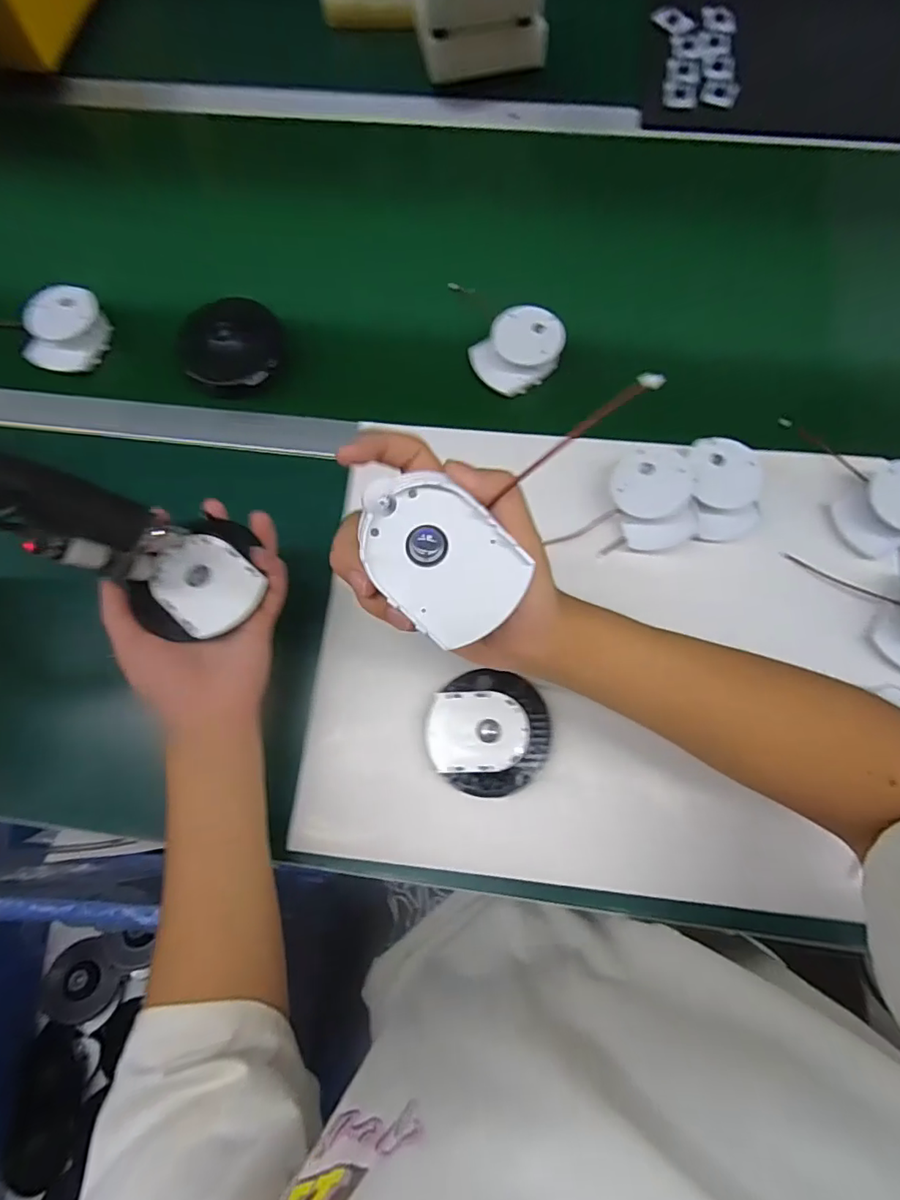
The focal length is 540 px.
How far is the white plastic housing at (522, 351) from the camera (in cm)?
51.7
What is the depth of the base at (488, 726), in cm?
43.4
